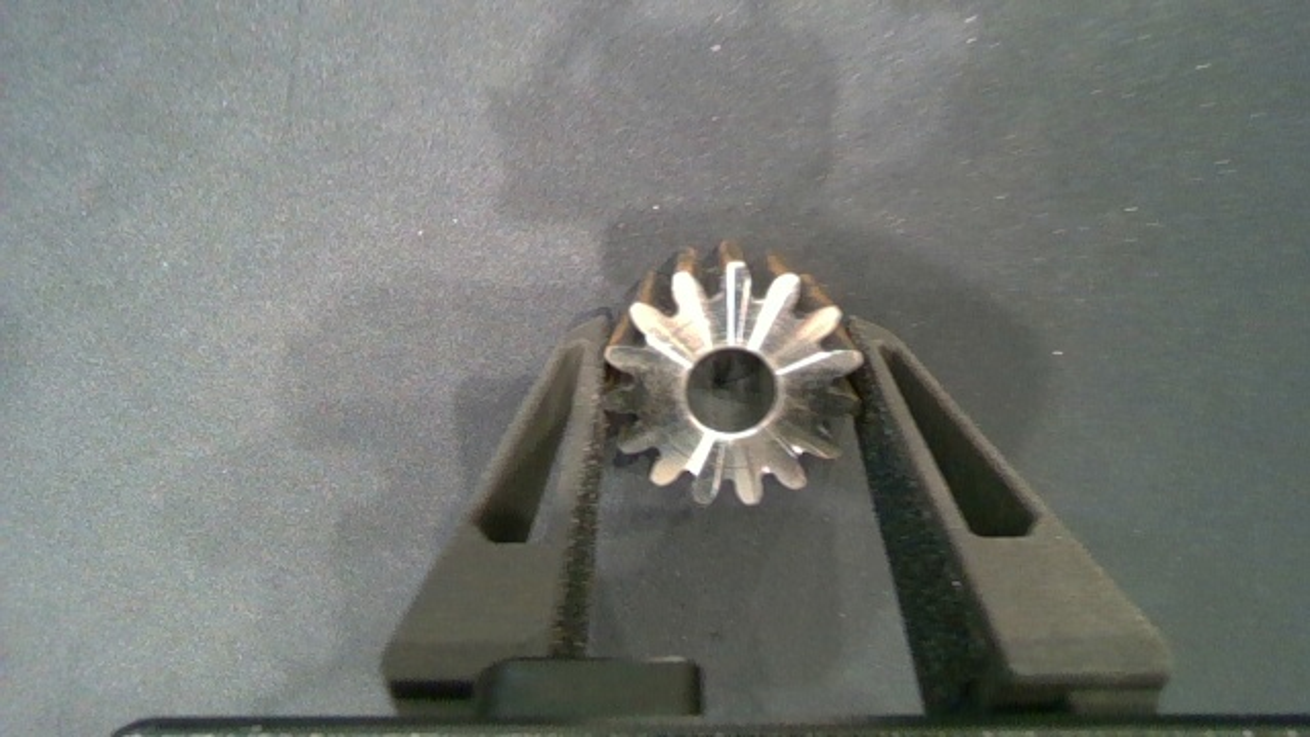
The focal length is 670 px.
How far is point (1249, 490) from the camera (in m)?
0.136
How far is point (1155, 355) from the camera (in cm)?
12.8
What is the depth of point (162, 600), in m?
0.160
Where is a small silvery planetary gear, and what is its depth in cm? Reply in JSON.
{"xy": [729, 396], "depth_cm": 11.2}
